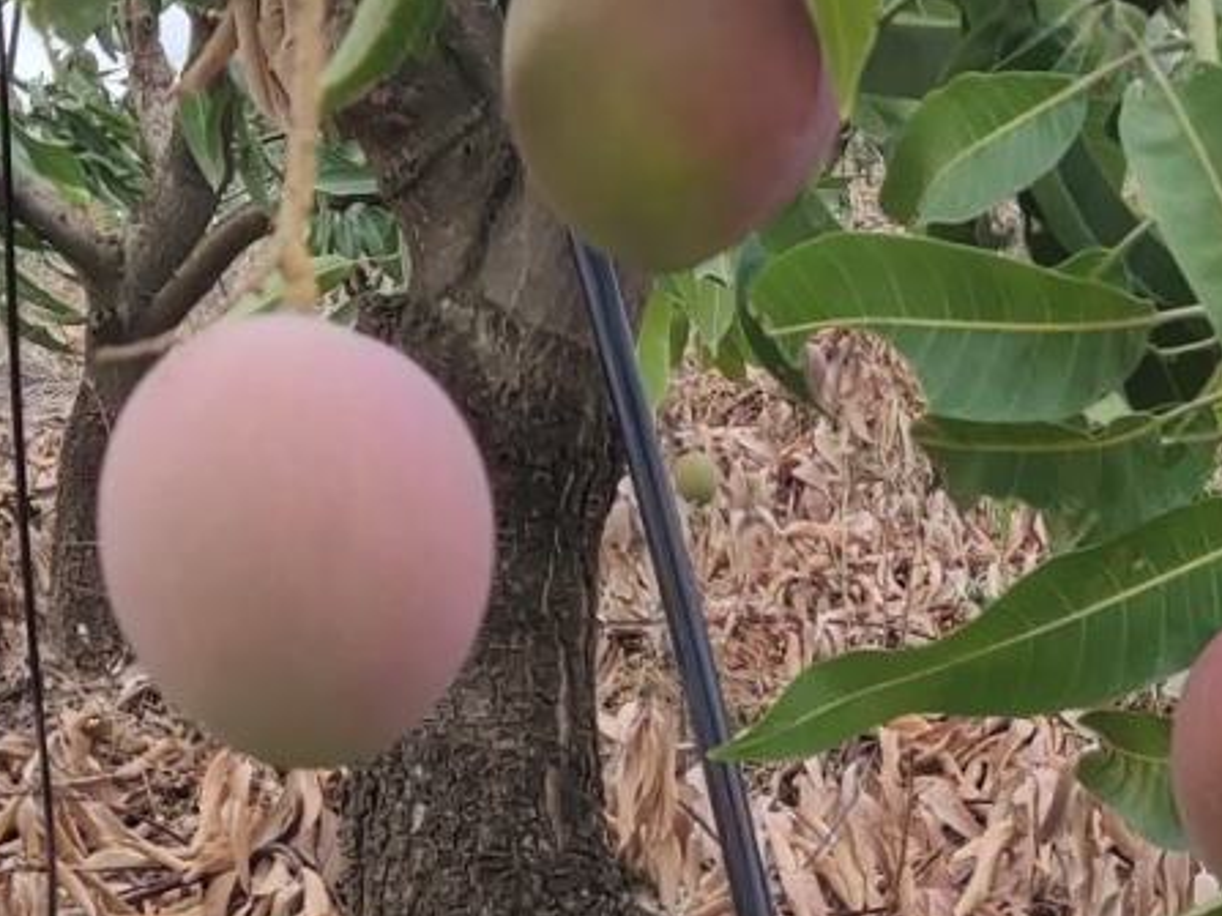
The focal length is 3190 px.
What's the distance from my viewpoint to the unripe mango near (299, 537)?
around 667 mm

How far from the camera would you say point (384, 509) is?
around 675 mm

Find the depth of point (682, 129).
around 718 mm

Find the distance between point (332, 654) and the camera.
around 676 mm

